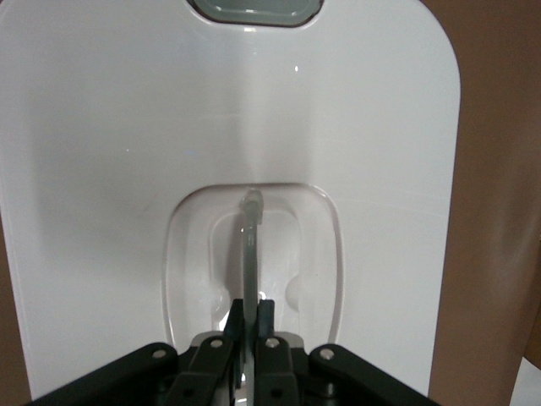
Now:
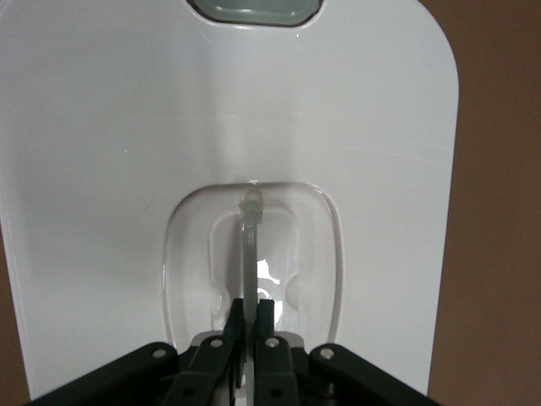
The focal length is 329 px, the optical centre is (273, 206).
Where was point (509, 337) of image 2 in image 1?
hidden
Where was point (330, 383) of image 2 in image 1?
on the gripper
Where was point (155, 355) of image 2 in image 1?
on the gripper
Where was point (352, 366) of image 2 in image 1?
on the gripper
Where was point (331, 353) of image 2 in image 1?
on the gripper
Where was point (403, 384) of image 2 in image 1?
on the gripper
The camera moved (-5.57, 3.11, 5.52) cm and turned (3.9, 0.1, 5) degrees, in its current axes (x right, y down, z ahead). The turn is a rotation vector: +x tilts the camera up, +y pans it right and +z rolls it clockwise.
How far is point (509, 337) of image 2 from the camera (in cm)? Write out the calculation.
Match in image 1: hidden, so can't triangulate
Estimated depth ≈ 42.4 cm
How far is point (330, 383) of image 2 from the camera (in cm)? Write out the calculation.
Match in image 1: it moves with the camera, so can't triangulate
Estimated depth ≈ 10.4 cm
